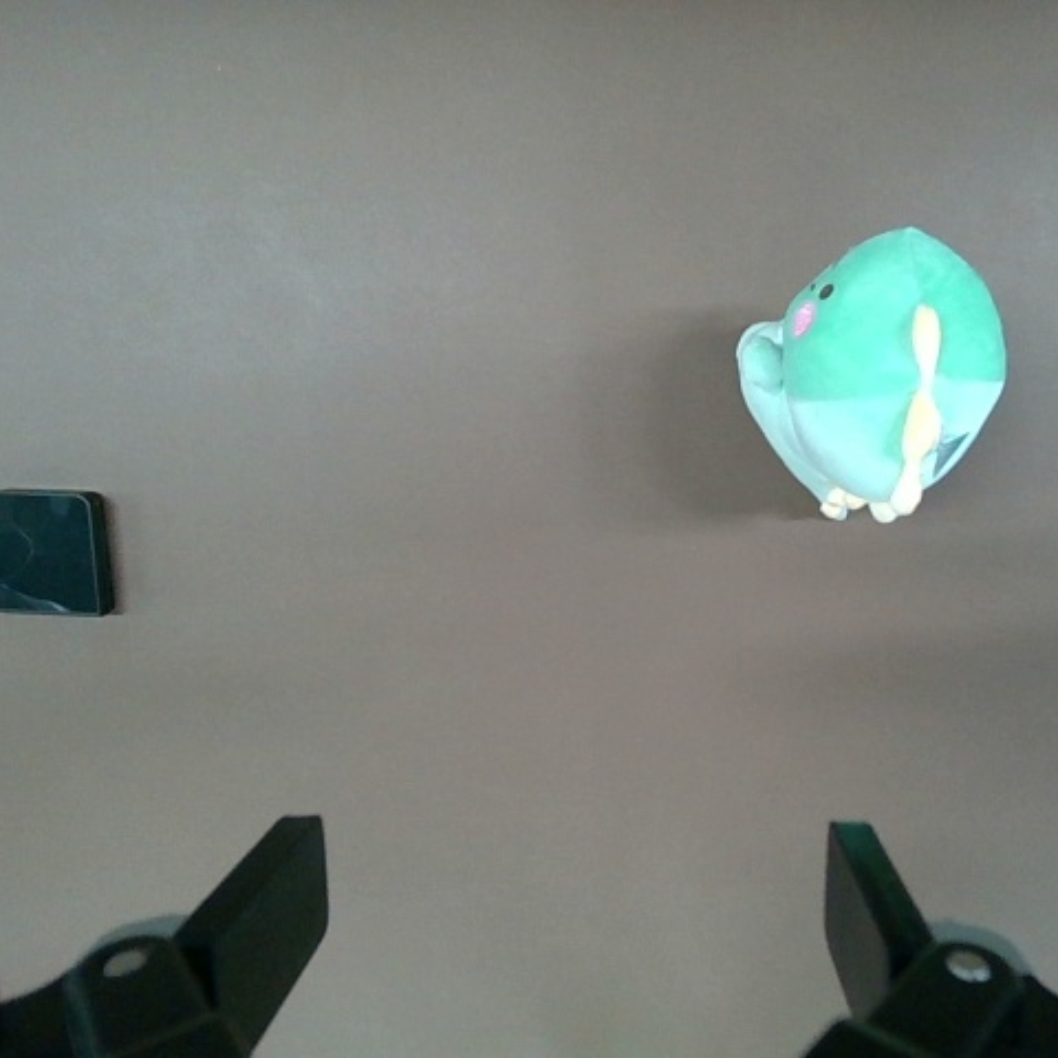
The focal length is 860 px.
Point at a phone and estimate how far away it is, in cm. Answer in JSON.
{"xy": [47, 549], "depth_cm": 56.5}
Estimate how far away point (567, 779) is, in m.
0.607
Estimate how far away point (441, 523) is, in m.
0.573
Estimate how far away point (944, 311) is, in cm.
37.4
